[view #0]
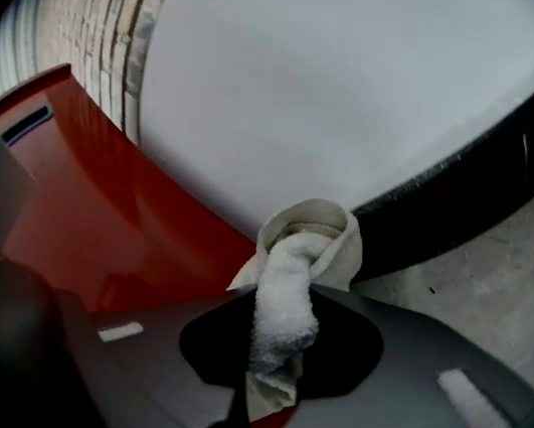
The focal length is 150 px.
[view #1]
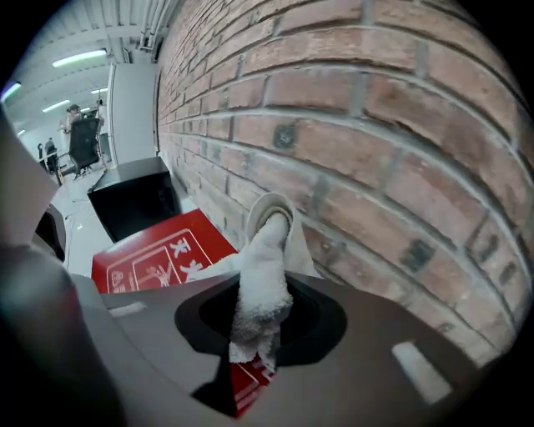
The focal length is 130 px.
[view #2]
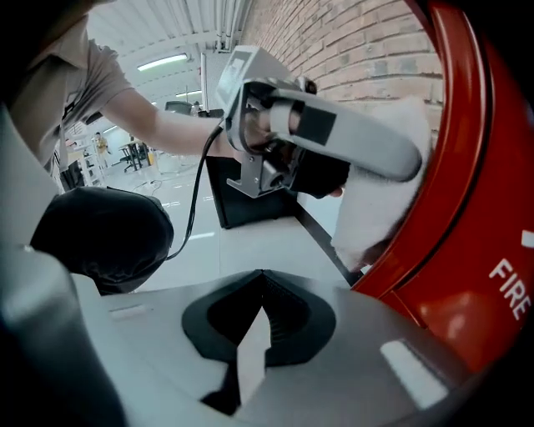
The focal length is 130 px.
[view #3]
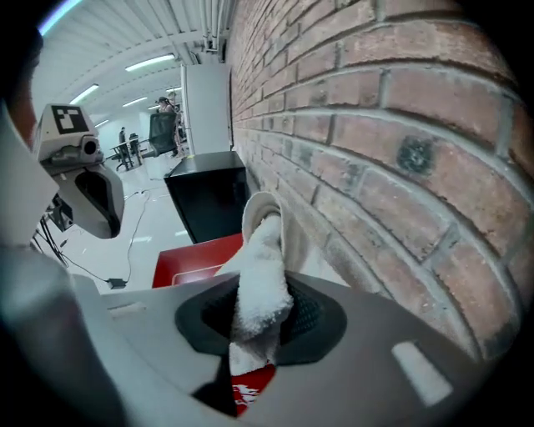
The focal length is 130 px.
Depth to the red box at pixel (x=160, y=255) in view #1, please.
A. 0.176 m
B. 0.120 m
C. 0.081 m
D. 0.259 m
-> B
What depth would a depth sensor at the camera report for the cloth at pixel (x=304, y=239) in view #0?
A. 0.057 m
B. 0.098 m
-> B
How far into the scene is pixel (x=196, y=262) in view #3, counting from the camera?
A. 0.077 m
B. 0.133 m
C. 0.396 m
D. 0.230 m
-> B
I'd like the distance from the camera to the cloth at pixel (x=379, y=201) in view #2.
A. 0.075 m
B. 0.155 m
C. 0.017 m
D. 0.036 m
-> A
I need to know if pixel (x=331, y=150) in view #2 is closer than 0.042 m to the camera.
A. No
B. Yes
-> A
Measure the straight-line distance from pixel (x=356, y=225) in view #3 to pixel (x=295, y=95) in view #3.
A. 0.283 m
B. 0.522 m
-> A
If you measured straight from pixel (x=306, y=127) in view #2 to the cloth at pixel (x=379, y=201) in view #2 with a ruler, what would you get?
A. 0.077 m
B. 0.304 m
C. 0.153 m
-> A
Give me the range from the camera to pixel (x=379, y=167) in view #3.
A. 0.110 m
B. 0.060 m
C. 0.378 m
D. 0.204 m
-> A
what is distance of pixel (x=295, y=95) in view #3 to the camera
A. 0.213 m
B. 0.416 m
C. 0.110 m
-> A
